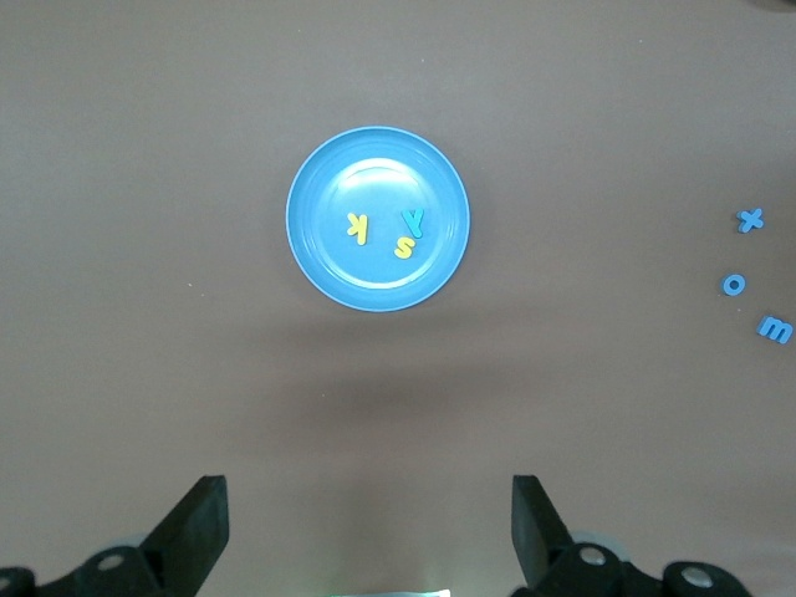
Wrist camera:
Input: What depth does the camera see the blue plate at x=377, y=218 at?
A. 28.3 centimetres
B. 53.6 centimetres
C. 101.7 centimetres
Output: B.
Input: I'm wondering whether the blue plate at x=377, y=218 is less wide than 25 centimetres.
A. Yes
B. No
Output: A.
